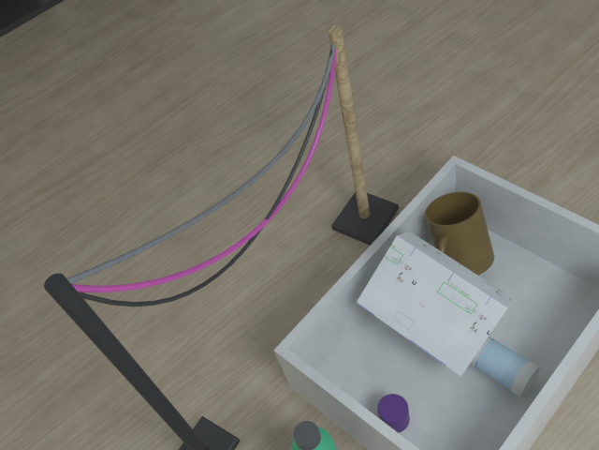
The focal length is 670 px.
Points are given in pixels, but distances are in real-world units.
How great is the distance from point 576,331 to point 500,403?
0.502ft

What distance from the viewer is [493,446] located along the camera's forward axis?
33.95 inches

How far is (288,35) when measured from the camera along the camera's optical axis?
144.8 centimetres

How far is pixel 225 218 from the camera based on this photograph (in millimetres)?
1172

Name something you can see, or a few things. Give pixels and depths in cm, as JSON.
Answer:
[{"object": "bottle", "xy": [505, 367], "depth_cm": 87.6}, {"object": "cylinder", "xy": [394, 412], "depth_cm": 87.3}]

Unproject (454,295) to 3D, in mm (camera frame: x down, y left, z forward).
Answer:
(88, -193, 841)

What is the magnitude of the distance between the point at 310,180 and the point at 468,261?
1.121ft

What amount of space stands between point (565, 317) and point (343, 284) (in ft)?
1.060

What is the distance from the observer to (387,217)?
109.4 cm

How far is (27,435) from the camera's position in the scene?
991mm

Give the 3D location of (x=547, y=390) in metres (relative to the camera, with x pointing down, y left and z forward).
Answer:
(0.190, -0.286, 0.775)

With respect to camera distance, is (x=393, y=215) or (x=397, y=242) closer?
(x=397, y=242)

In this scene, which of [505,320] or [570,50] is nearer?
[505,320]

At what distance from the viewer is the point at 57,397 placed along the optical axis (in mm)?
1020

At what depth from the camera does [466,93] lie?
4.103 feet

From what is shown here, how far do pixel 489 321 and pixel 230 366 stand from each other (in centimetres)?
38.8

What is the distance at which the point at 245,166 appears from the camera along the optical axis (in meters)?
1.238

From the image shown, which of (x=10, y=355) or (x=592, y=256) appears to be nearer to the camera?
(x=592, y=256)
